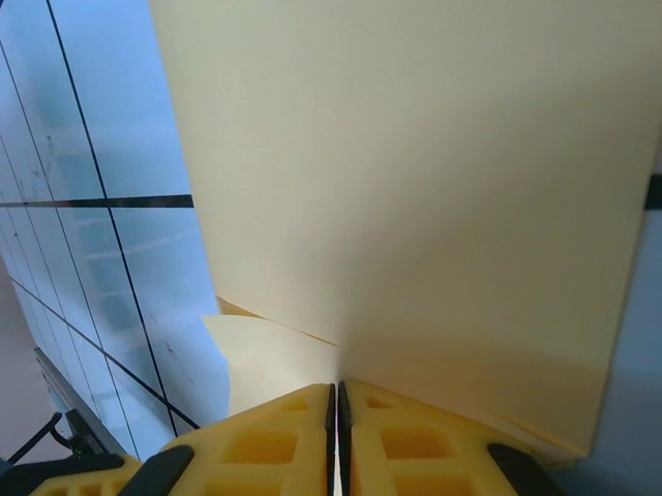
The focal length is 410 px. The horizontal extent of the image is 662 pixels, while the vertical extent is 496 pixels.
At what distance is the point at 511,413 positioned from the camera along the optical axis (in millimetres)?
65

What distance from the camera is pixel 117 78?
131 mm

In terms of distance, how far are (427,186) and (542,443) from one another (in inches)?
1.72

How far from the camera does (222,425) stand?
70 mm

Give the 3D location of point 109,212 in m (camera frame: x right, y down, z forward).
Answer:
(-0.096, -0.017, 0.176)

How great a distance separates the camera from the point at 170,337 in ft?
0.551

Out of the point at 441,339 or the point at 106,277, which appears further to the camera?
the point at 106,277

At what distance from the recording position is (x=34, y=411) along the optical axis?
0.635 m

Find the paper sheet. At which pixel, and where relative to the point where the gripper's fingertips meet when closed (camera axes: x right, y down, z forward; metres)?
(414, 186), offset (0.011, -0.045, -0.028)

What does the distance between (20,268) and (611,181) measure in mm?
554

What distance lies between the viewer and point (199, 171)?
0.365 ft

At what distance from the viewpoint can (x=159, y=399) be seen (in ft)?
0.683

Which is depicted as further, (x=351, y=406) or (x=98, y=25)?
(x=98, y=25)

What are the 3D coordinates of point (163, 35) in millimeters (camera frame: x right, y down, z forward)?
(-43, -55, 104)

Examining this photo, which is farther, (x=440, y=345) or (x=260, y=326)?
(x=260, y=326)

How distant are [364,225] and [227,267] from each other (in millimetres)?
54

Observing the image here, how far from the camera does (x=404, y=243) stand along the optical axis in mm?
70

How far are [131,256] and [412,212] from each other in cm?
14.4
